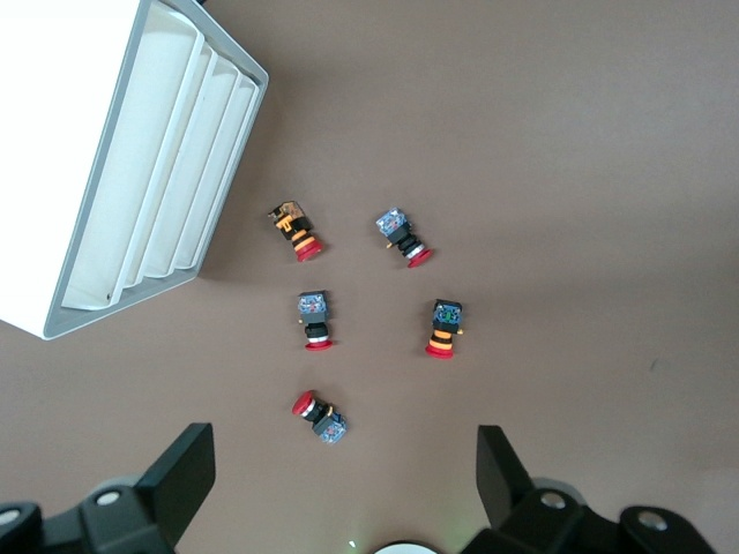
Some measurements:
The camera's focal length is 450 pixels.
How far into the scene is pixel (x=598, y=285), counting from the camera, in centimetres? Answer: 60.6 cm
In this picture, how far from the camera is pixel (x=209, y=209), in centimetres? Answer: 57.5 cm
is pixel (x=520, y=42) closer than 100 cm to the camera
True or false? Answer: true
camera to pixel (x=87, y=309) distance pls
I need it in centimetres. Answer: 38.5 cm
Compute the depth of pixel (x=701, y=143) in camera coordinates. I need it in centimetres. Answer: 56.8 cm
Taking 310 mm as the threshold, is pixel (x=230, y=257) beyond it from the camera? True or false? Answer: true
